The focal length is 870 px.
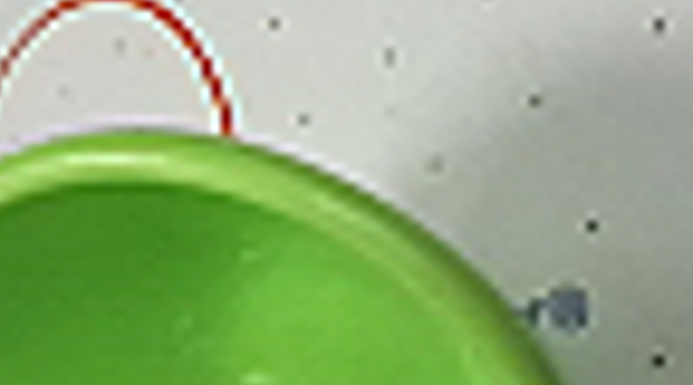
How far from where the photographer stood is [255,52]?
0.680 feet

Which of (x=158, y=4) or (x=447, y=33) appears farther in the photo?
(x=158, y=4)

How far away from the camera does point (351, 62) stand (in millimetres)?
187

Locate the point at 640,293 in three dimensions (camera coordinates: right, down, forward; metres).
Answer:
(0.049, 0.017, 0.142)

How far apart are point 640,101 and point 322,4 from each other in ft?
0.259

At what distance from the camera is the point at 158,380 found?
0.555 ft

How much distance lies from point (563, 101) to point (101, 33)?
5.64 inches

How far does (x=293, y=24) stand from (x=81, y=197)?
7.8 cm

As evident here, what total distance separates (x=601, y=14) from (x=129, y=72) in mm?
134

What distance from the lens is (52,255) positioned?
149 millimetres

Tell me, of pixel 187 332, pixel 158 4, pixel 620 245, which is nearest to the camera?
pixel 620 245

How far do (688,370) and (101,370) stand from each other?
10.5 centimetres

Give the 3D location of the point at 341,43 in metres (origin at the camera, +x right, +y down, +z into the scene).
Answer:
(-0.001, -0.033, 0.190)

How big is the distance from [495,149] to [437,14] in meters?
0.031

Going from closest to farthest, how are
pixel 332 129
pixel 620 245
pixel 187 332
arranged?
pixel 620 245 < pixel 187 332 < pixel 332 129

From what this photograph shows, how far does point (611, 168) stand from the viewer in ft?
0.482

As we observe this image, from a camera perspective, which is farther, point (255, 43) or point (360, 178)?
point (255, 43)

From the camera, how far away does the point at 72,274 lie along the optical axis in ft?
0.507

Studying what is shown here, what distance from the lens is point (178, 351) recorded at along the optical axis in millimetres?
169

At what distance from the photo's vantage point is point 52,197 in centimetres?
13.3

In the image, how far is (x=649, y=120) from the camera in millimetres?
143

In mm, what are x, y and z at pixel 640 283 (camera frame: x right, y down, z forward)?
(49, 15, 142)
